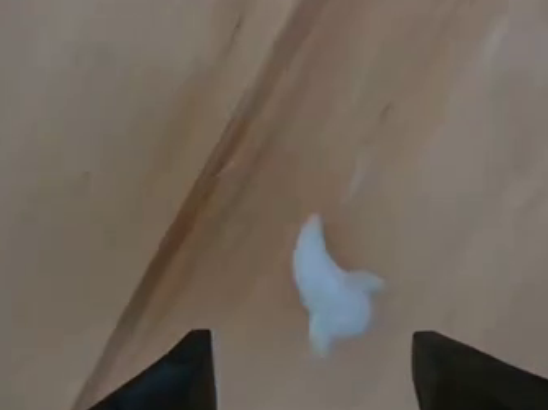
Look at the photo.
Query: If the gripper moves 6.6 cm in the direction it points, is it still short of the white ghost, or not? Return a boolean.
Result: False
